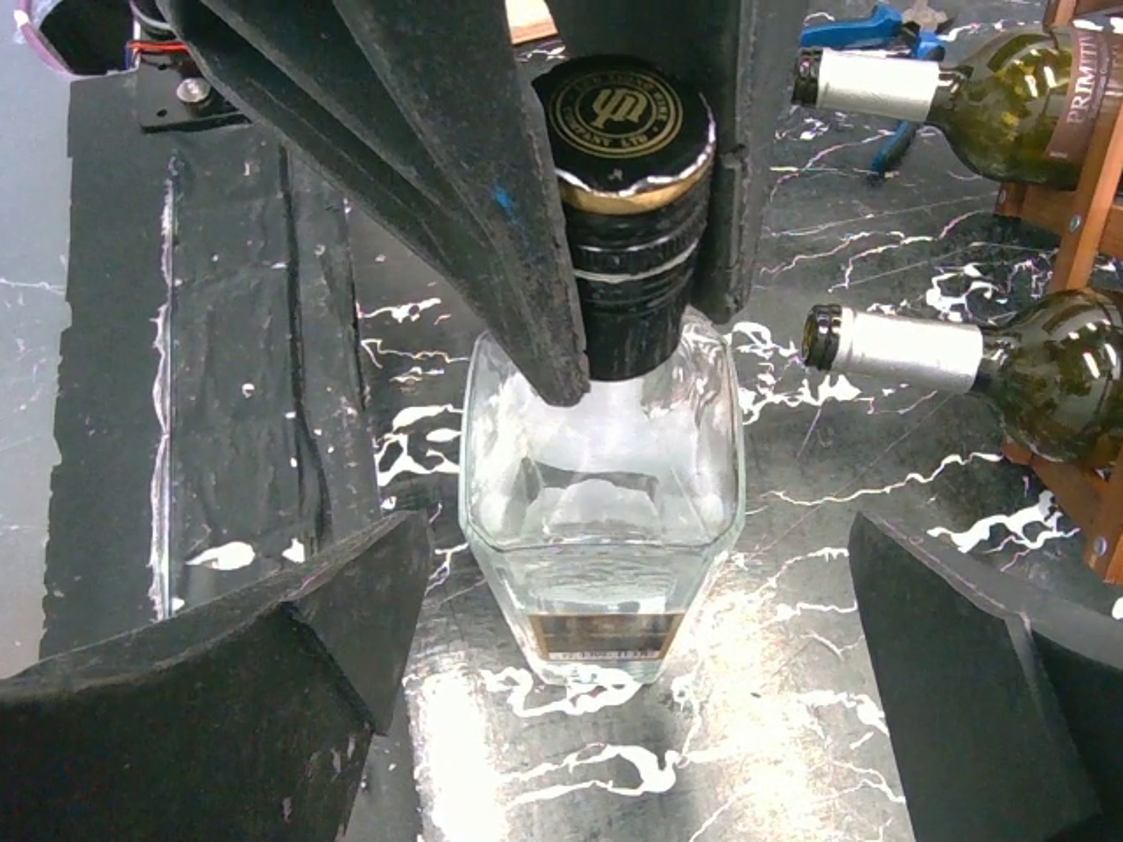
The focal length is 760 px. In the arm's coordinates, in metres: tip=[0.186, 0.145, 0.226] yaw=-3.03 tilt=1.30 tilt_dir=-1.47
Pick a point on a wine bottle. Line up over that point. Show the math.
Wine bottle: at (1016, 100)
Going straight down, the gripper lands at: (638, 533)
Offset right in the picture ≈ 0.182 m
Offset up in the picture ≈ 0.243 m
Picture right, in the arm's axes = (cos(yaw), sin(yaw)) = (cos(-3.03), sin(-3.03)) = (-0.994, -0.111)
Picture up, in the arm's axes = (-sin(yaw), cos(yaw)) = (0.111, -0.994)
Move = offset right × picture right + offset up × picture up = 0.182 × (-0.994, -0.111) + 0.243 × (0.111, -0.994) = (-0.154, -0.262) m
Target = tip + move = (0.186, 0.145) + (-0.154, -0.262) = (0.032, -0.117) m
Length of the move = √((-0.154)² + (-0.262)²) = 0.304 m
Lined up already (within 0.02 m)? 0.304 ≥ 0.02, so no
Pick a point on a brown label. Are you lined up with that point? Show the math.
Brown label: at (578, 635)
Going straight down, the gripper lands at: (638, 533)
Offset right in the picture ≈ -0.013 m
Offset up in the picture ≈ -0.012 m
Picture right, in the arm's axes = (cos(yaw), sin(yaw)) = (cos(-3.03), sin(-3.03)) = (-0.994, -0.111)
Picture up, in the arm's axes = (-sin(yaw), cos(yaw)) = (0.111, -0.994)
Move = offset right × picture right + offset up × picture up = -0.013 × (-0.994, -0.111) + (-0.012) × (0.111, -0.994) = (0.012, 0.013) m
Target = tip + move = (0.186, 0.145) + (0.012, 0.013) = (0.198, 0.158) m
Length of the move = √(0.012² + 0.013²) = 0.018 m
Lined up (within 0.02 m)? 0.018 < 0.02, so yes
